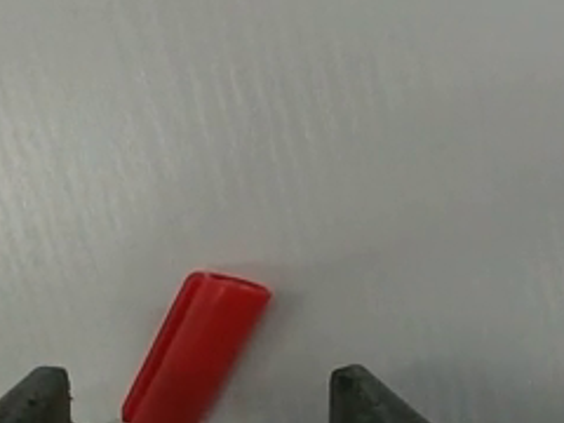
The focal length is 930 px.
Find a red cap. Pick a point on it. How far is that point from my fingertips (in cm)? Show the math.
Where the fingertips would meet: pixel (198, 388), depth ≈ 15.0 cm
Red cap: pixel (207, 325), depth ≈ 15.6 cm
Forward = object depth − fingertip depth = 15.6 − 15.0 = 0.6 cm
Right of the fingertips ≈ 0.1 cm
Down from the fingertips ≈ -1.0 cm
Total distance = √(forward² + right² + down²) = √(0.6² + 0.1² + (-1.0)²) = 1.2 cm
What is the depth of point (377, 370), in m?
0.163
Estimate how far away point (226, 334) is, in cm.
15.7
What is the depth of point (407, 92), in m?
0.152
